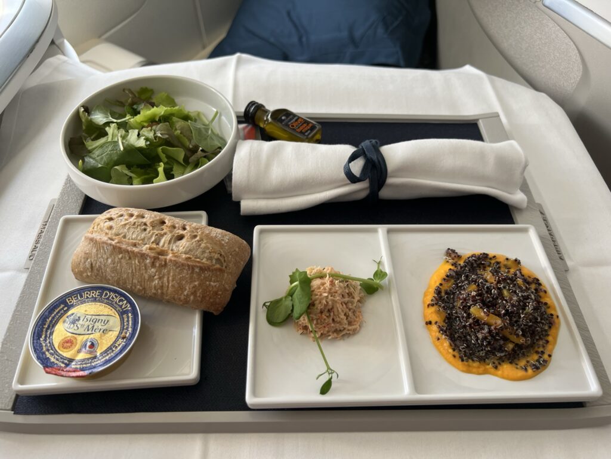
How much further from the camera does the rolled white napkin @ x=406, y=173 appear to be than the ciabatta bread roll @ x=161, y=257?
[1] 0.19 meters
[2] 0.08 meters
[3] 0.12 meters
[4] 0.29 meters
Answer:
2
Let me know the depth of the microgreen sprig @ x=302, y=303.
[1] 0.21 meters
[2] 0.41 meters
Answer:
2
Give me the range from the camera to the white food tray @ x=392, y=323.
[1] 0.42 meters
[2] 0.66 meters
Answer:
1
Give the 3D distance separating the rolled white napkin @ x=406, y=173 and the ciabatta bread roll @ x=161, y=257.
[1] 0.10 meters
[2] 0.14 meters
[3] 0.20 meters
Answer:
3
